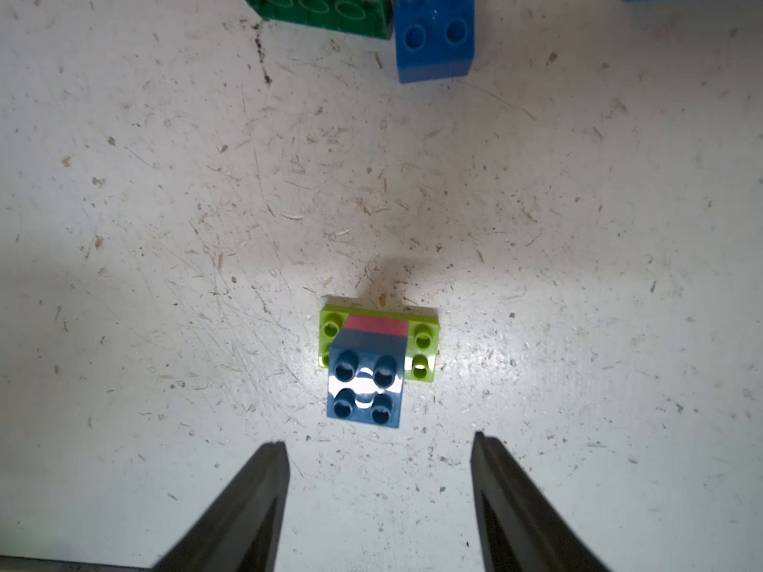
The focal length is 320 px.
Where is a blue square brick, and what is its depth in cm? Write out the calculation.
Pixel: (435, 25)
Edges: (395, 41), (474, 40)
Apparent span = √((474 - 395)² + (41 - 40)²) = 79 px
Physical span ≈ 3.2 cm
Depth = focal length · physical span / apparent span = 320 · 3.2 / 79 = 13.0 cm
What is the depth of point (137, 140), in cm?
17.6
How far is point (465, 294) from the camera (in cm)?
17.3
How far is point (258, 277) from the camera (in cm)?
18.3
